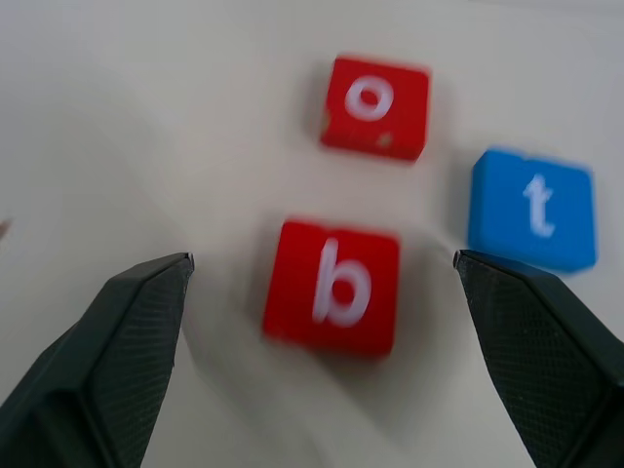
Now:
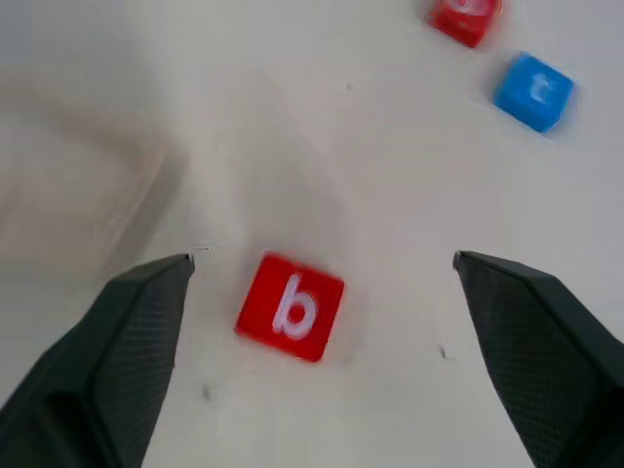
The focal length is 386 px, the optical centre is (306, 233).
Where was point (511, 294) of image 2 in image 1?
on the gripper
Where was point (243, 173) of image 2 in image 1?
out of view
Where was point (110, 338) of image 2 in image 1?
on the gripper
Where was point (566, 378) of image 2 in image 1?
on the gripper
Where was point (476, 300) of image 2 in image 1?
on the gripper
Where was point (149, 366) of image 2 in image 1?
on the gripper
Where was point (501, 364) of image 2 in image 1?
on the gripper
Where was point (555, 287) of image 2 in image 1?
on the gripper
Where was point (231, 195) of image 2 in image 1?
out of view
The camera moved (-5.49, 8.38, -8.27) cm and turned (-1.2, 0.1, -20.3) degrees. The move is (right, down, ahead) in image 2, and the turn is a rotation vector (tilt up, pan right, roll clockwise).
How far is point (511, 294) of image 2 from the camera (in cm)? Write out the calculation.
In image 1: it moves with the camera, so can't triangulate
Depth by eye ~ 7.8 cm
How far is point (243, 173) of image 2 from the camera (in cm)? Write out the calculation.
In image 1: out of view, so can't triangulate
Depth by eye ~ 17.8 cm
